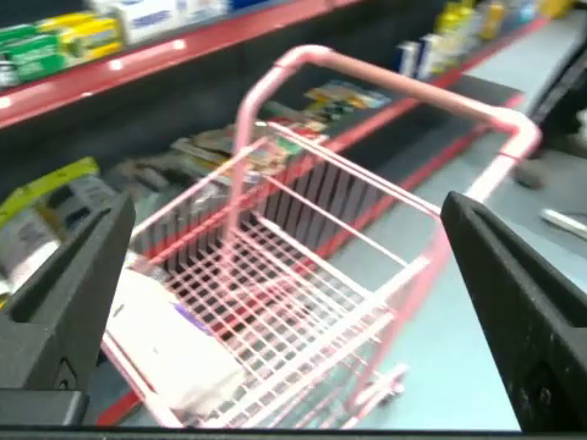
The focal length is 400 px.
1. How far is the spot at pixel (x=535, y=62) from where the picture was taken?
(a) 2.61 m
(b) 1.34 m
a
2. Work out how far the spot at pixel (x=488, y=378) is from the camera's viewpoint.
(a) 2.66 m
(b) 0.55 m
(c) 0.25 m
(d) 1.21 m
d
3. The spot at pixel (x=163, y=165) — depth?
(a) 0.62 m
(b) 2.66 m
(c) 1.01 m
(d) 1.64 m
c
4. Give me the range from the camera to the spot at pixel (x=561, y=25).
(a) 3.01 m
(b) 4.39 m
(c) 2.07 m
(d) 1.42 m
a
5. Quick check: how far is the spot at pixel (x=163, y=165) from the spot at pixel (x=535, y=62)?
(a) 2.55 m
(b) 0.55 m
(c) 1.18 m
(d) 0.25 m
a
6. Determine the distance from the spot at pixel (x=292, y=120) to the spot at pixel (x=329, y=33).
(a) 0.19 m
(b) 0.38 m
b
